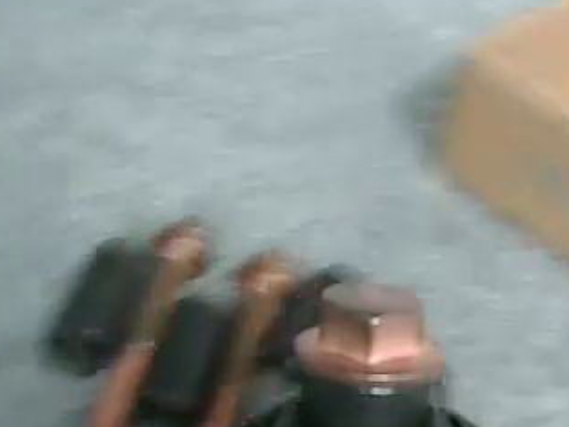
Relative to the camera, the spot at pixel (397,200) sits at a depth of 28.5 cm.
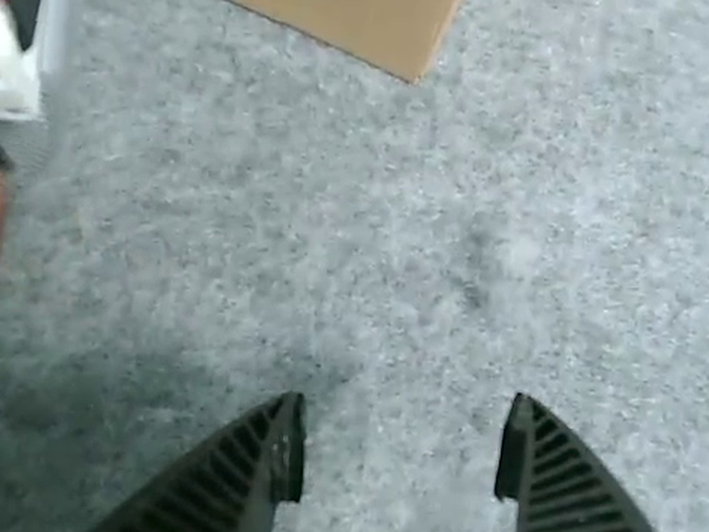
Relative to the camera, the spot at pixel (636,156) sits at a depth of 23.5 cm.
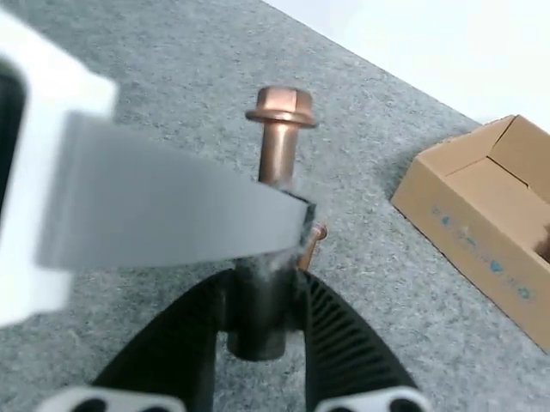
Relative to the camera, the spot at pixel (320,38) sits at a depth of 50.3 cm.
